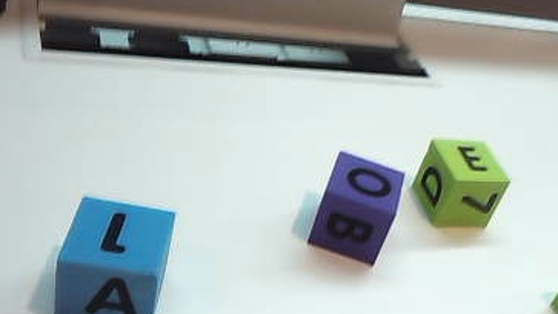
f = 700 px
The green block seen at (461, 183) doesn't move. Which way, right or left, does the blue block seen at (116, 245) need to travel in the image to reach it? right
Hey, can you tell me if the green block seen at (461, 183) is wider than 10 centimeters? no
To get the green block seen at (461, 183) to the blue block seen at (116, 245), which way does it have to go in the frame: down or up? down
